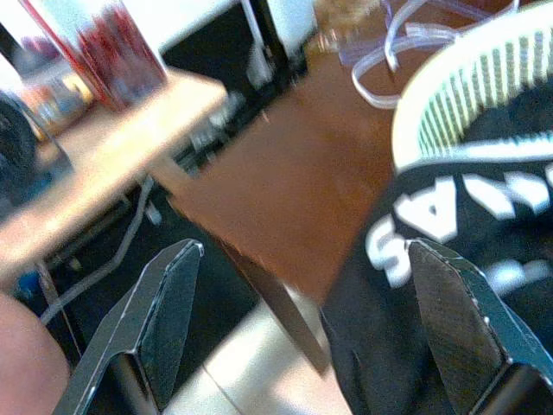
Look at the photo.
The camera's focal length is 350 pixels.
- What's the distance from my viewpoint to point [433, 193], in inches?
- Measured from the camera, point [433, 193] is 7.7 inches away.
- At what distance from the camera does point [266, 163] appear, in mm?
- Point [266, 163] lies at roughly 438 millimetres from the camera.
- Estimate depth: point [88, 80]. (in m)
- Relative to the camera, point [88, 80] sits at a depth of 0.582 metres.
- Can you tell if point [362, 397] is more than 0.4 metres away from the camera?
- no
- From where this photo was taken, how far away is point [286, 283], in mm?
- Point [286, 283] has a depth from the camera of 318 millimetres.
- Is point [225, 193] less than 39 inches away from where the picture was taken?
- yes
